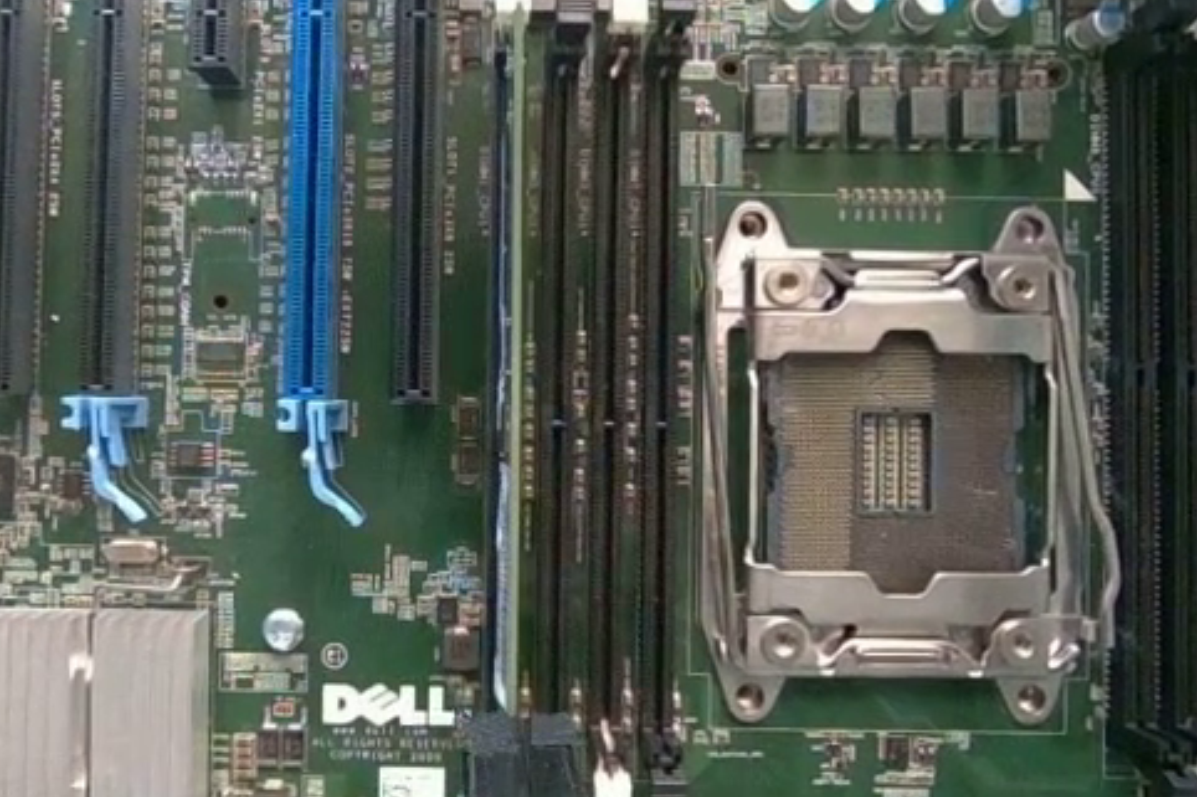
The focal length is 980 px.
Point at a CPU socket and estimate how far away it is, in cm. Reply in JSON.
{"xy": [895, 512], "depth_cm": 19.3}
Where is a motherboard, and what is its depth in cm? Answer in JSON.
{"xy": [408, 256], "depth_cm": 19.0}
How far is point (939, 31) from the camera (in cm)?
19.9
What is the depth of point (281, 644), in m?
0.195
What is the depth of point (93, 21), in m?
0.192
